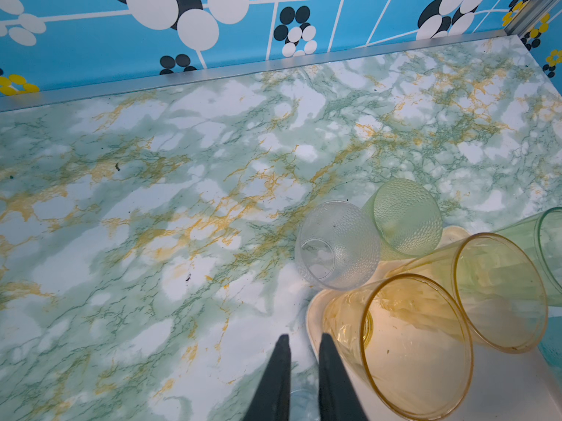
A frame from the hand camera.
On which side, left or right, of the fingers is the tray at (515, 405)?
For the tray, it's right.

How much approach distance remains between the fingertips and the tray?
Around 0.107 m forward.

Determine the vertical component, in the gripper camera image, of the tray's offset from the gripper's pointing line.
0.258 m down relative to the gripper axis.

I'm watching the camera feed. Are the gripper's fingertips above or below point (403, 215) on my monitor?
The gripper's fingertips appear below point (403, 215) in the photo.

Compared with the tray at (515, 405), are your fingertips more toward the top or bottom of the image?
The fingertips are closer to the top edge than the tray at (515, 405).

